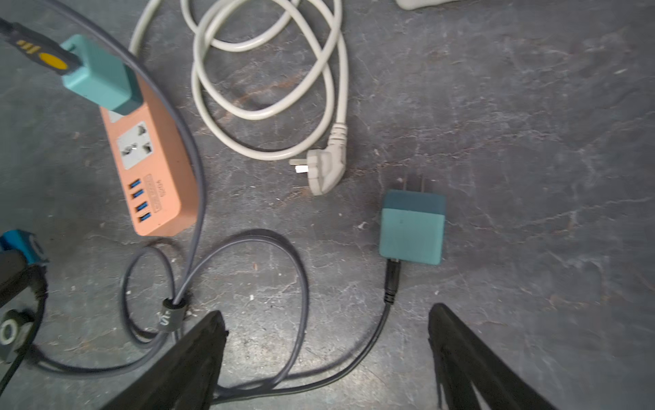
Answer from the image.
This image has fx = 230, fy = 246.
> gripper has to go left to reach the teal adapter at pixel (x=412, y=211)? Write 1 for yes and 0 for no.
0
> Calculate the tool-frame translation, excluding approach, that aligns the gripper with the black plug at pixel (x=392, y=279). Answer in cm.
It's 5.3 cm right and 4.2 cm down.
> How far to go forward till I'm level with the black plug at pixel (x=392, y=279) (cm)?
Close to 6.9 cm.
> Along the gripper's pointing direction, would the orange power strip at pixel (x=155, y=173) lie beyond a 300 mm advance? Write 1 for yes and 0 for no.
0
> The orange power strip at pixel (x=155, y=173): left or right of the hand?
Easy: left.
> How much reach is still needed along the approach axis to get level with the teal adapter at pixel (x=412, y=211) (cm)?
Still 7.7 cm.
